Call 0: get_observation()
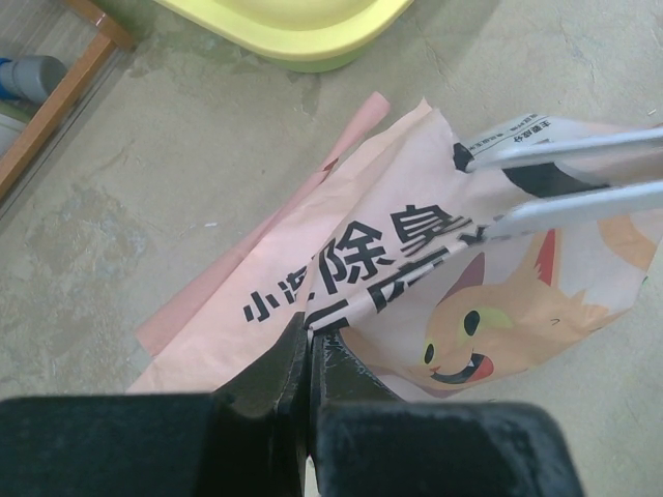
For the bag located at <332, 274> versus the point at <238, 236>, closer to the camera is the bag located at <332, 274>.
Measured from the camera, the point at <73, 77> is 27 centimetres away.
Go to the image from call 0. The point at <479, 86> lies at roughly 28 centimetres from the camera.
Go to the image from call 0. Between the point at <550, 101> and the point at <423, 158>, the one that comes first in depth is the point at <423, 158>.
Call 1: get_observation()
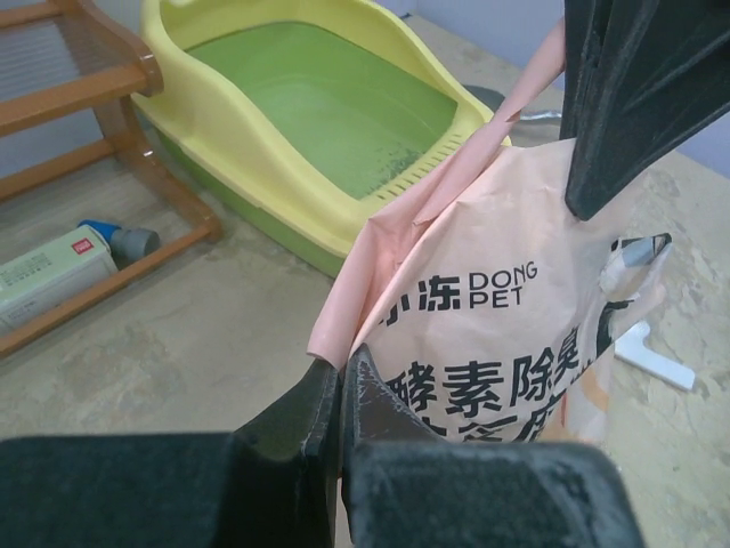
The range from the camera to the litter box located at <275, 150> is 35 centimetres.
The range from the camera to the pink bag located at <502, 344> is 16 centimetres.
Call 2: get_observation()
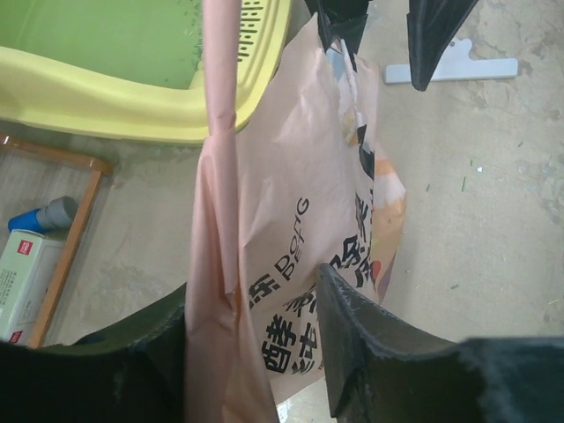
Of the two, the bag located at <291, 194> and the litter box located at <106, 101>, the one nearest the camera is the bag.
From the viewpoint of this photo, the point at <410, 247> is 36 centimetres away.
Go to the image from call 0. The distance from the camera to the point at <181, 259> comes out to 29 centimetres.
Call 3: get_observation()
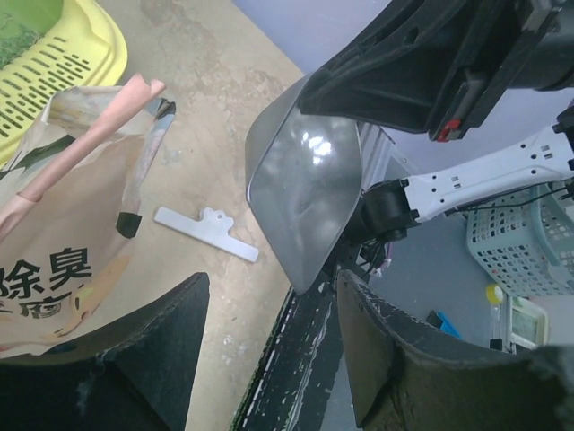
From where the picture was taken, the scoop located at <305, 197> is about 21 centimetres away.
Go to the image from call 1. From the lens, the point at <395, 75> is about 54 centimetres away.
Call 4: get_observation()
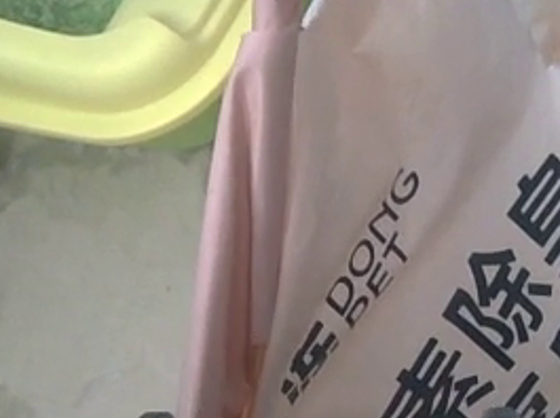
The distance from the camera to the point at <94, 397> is 43 centimetres.
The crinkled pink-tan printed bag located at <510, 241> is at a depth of 18 centimetres.
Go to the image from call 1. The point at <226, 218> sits 46 centimetres from the camera.
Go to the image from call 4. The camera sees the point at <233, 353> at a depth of 13 centimetres.
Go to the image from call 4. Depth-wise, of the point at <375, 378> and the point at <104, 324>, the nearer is the point at <375, 378>.
